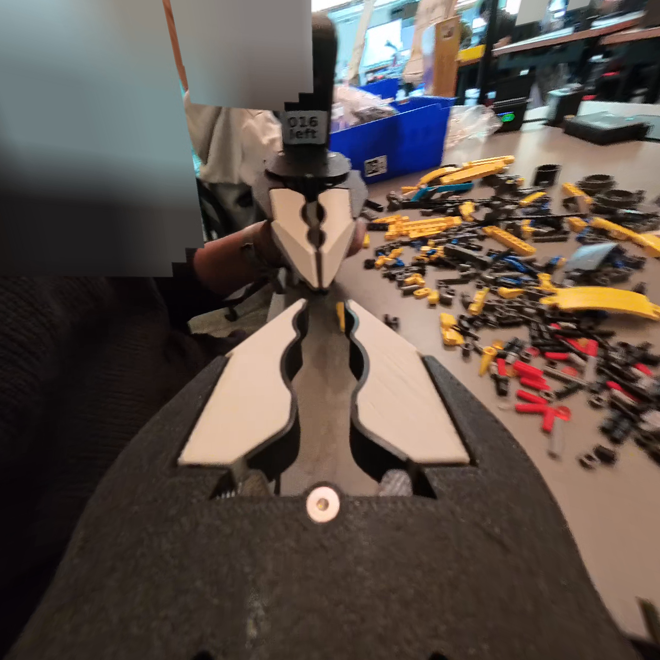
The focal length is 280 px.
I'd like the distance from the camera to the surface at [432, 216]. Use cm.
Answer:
Roughly 39.8 cm.
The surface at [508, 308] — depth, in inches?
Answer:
The surface at [508, 308] sits about 9.0 in away.
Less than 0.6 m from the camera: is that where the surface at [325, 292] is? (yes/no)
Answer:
Yes
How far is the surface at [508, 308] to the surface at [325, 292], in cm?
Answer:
Approximately 17.5 cm.
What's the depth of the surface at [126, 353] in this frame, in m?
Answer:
About 0.234 m.
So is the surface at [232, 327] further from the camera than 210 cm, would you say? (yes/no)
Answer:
No
